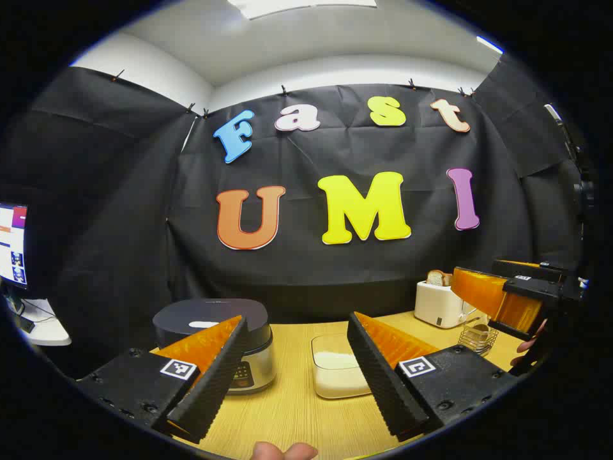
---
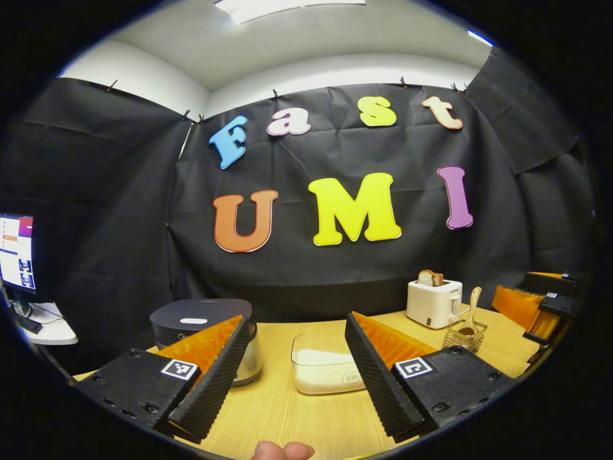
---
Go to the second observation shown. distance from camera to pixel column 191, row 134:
1.020 m
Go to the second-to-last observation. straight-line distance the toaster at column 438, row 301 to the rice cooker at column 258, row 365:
0.518 m
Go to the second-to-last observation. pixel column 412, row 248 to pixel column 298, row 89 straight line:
1.155 m
